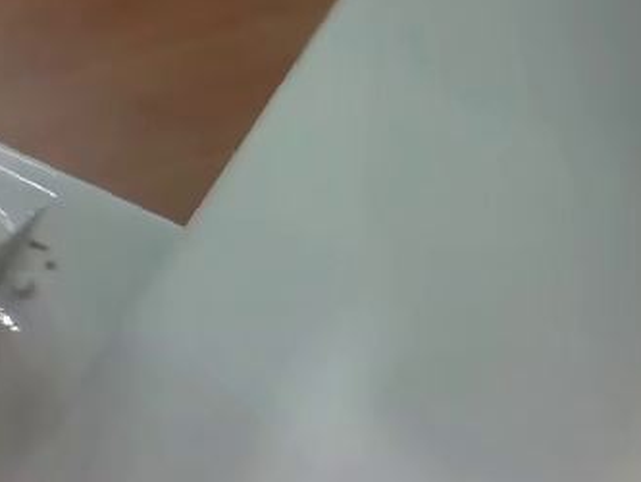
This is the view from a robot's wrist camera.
Is the point at (341,43) or the point at (120,89) the nearer one?
The point at (341,43)
Could you check if the point at (422,365) is closer to the camera than 30 inches?
Yes
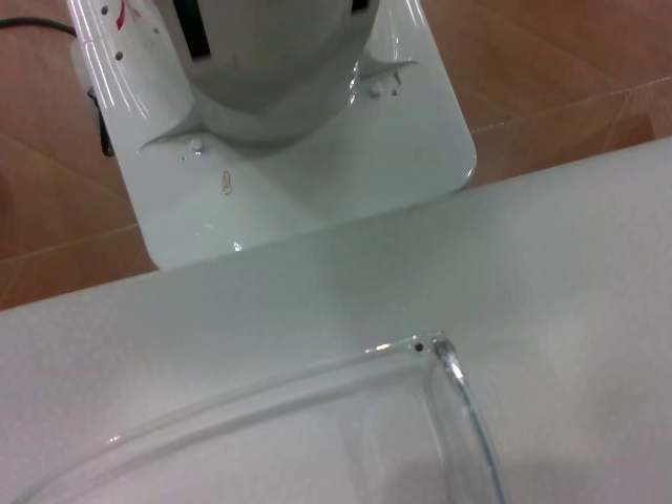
Is the point at (585,281) or the point at (16,288) the nearer one?
The point at (585,281)
Could you check if the point at (186,335) is closer to the camera than 12 inches?
Yes
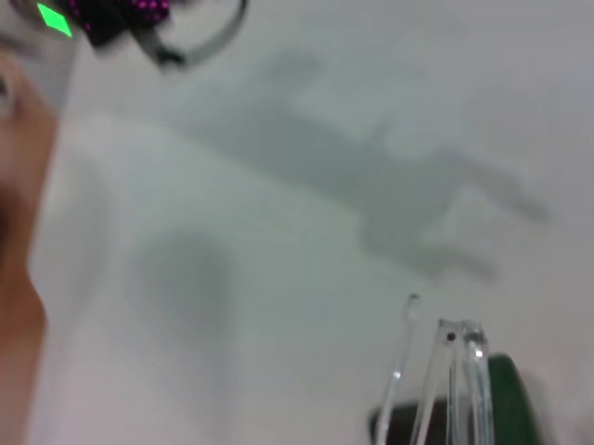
Is the point at (348,241) or the point at (535,19) the nearer one?
The point at (348,241)
Could you check if the point at (98,318) is closer to the camera than 20 inches?
Yes
